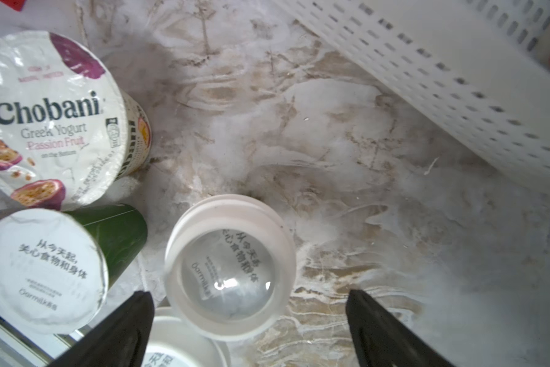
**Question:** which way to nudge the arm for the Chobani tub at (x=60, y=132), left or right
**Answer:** Left.

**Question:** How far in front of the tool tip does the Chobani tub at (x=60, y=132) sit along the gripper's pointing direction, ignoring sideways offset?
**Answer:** 2.3 in.

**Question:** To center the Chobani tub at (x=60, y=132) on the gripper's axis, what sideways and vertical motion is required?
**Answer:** Left: 4.5 in; up: 2.3 in.

